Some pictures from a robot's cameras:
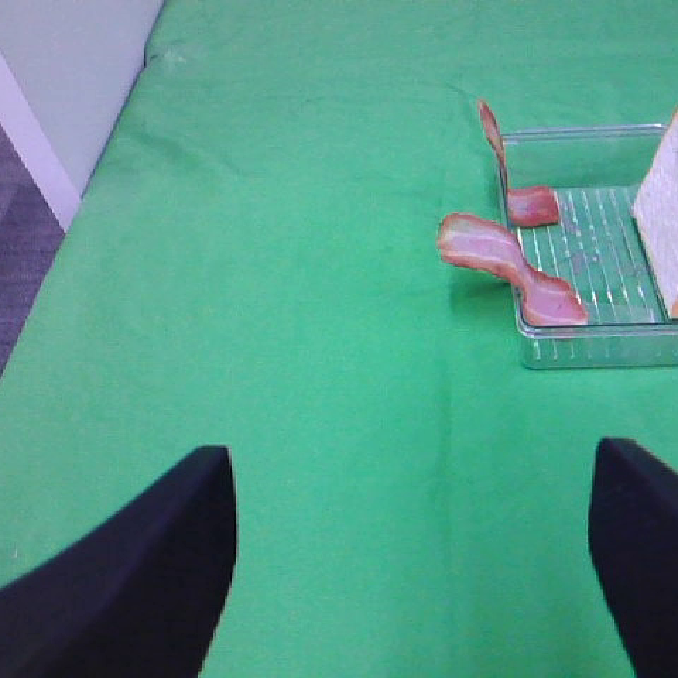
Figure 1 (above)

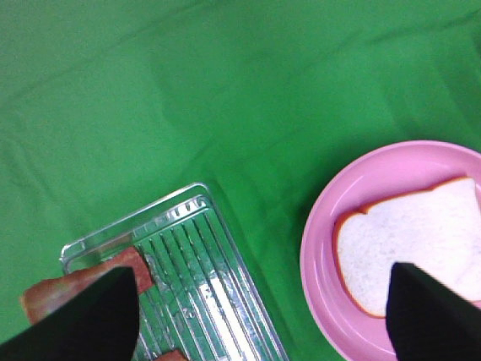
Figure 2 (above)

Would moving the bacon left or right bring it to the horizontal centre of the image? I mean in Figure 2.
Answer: right
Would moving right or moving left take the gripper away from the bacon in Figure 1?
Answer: left
